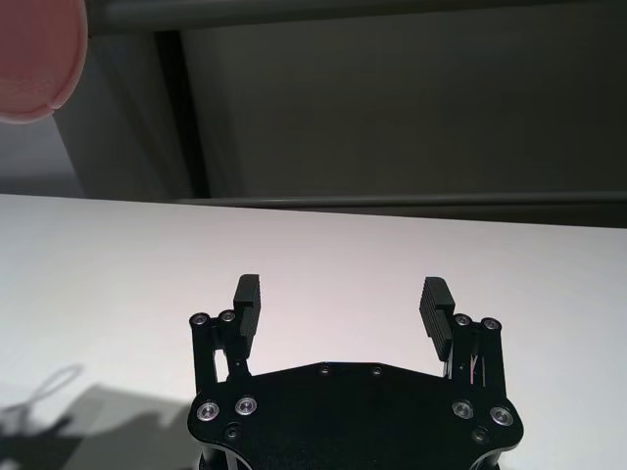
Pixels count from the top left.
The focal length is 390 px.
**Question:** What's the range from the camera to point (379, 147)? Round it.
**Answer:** 0.91 meters

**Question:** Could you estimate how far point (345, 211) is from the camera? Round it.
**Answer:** 0.83 meters

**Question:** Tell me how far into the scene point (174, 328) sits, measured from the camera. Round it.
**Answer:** 0.32 meters

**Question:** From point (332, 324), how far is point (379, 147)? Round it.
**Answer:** 0.68 meters

